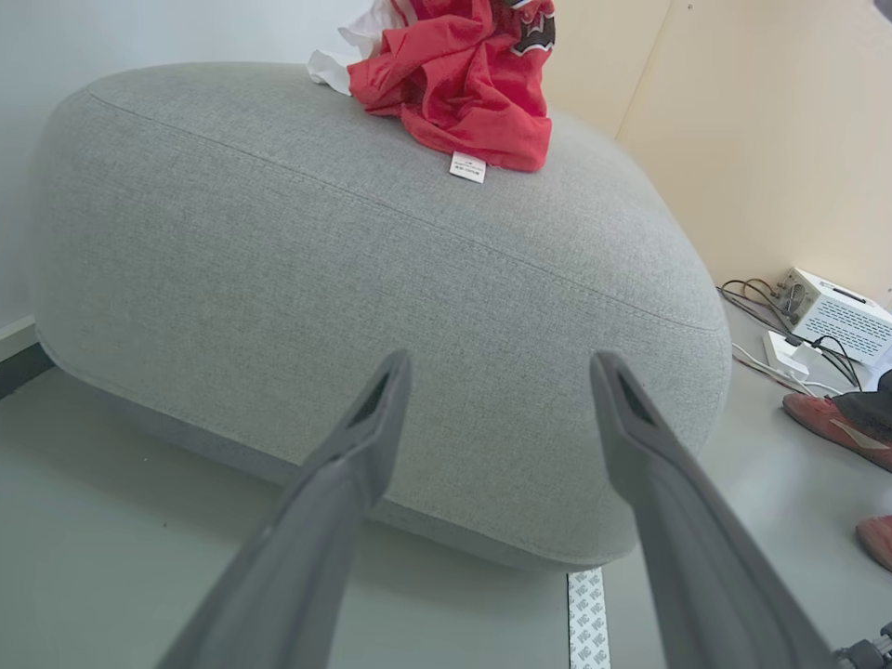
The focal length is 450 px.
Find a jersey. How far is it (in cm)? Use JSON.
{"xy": [465, 84], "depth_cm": 33.2}
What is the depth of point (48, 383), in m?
0.434
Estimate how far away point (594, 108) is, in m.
1.235
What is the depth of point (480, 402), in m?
0.305
